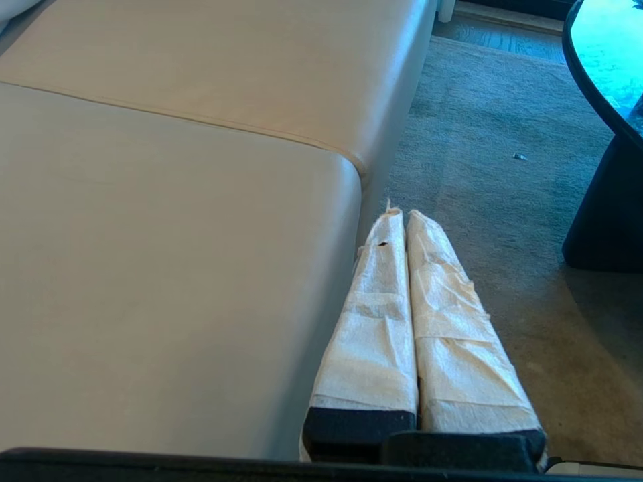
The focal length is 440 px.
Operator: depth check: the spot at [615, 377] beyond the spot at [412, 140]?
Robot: no
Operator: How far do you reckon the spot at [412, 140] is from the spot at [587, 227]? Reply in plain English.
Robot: Between the spot at [412, 140] and the spot at [587, 227], the distance is 53.0 cm.
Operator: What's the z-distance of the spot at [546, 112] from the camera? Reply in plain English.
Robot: Judging by eye, the spot at [546, 112] is 128.4 cm from the camera.
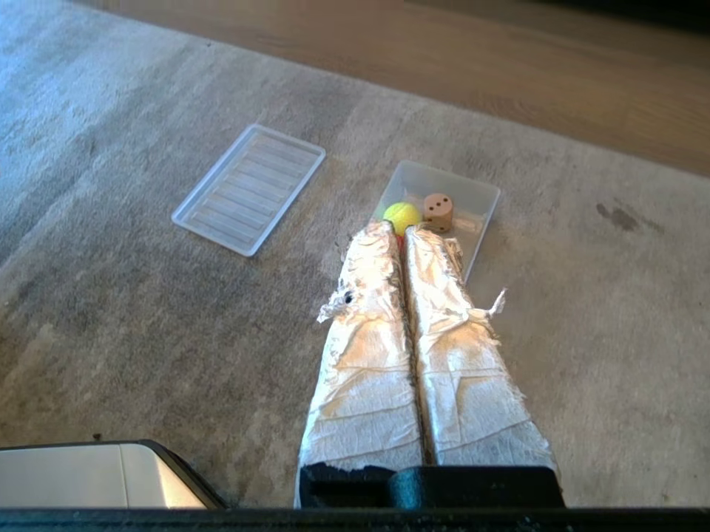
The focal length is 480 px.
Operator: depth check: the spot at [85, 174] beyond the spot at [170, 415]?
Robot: yes
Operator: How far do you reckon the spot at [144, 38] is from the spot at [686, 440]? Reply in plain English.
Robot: Between the spot at [144, 38] and the spot at [686, 440], the distance is 140.5 cm.
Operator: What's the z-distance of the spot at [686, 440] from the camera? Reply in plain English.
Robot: Judging by eye, the spot at [686, 440] is 66.3 cm from the camera.
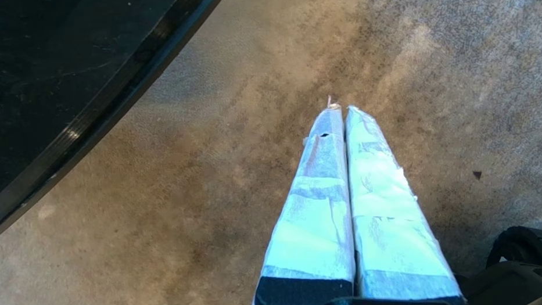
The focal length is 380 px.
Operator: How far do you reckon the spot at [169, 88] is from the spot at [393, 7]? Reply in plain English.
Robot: Between the spot at [169, 88] and the spot at [393, 7], the distance is 33.8 cm.
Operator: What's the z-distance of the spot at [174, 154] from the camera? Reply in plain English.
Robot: Judging by eye, the spot at [174, 154] is 56.5 cm from the camera.
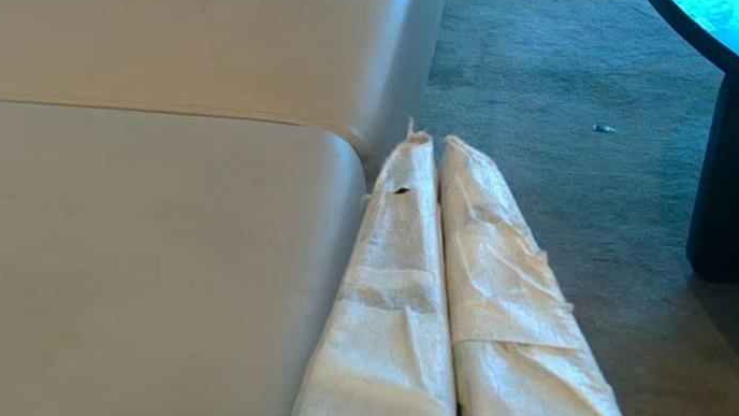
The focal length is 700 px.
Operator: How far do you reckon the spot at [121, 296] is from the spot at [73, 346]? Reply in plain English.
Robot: Between the spot at [121, 296] and the spot at [73, 346], the distance is 4.1 cm.
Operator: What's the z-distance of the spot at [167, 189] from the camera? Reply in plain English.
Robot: Judging by eye, the spot at [167, 189] is 49.2 cm from the camera.
